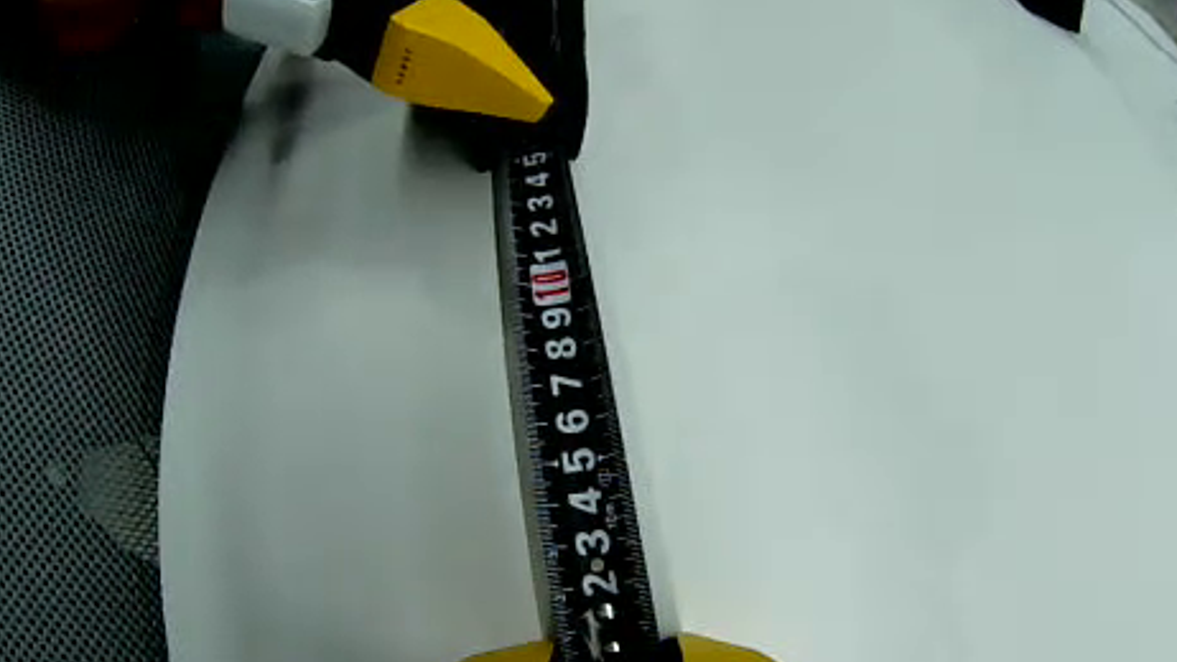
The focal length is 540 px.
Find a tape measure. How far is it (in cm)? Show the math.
Pixel: (571, 451)
Endpoints: (516, 426), (616, 407)
Size in pixels = √((616 − 516)² + (426 − 407)²) = 102 px
Physical size ≈ 2.4 cm
Depth = focal length × physical size ÷ size in pixels = 540 × 2.4 ÷ 102 = 12.7 cm
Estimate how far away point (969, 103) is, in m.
0.20
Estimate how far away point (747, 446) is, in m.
0.14
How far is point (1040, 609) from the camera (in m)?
0.12
